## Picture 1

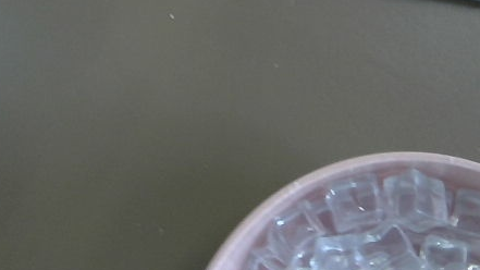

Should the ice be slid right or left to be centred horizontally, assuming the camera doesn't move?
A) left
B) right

A

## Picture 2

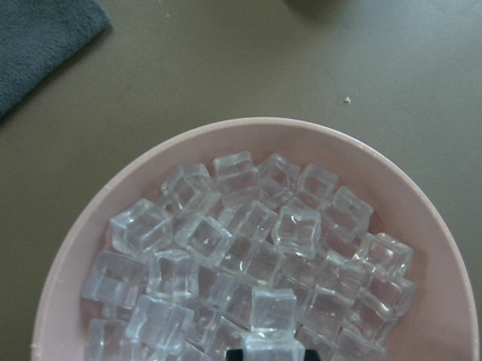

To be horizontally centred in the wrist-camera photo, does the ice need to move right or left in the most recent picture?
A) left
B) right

B

